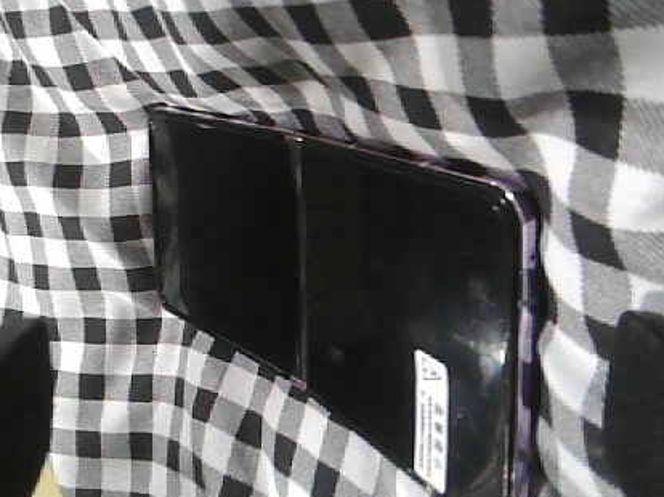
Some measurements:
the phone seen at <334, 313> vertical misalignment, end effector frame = down 1.3 inches
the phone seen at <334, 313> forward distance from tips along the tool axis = 3.0 inches
